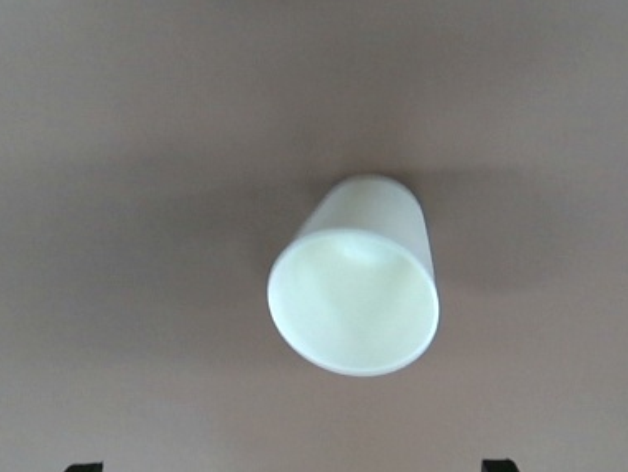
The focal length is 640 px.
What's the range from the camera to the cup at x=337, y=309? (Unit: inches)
The distance from the camera to the cup at x=337, y=309 is 12.2 in.
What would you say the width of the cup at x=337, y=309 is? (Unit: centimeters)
The cup at x=337, y=309 measures 7.4 cm across.
